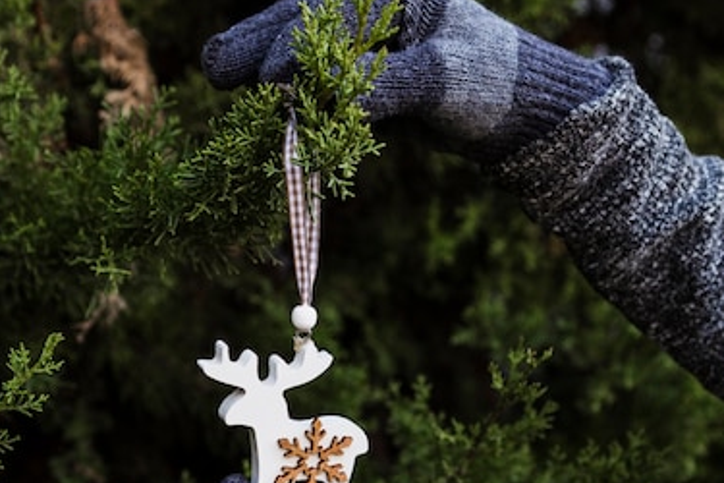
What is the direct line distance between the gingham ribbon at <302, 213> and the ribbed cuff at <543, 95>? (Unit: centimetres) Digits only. 14.7
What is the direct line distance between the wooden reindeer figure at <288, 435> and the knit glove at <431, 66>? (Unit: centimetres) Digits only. 18.2
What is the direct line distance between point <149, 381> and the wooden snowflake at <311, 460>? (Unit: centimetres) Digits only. 32.9
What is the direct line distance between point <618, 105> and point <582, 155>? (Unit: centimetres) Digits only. 2.9
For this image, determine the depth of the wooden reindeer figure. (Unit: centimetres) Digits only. 84.0
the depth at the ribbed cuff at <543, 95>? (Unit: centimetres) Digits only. 88.9
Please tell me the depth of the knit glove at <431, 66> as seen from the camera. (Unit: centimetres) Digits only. 85.8
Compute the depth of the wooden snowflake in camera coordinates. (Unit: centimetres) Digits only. 84.6
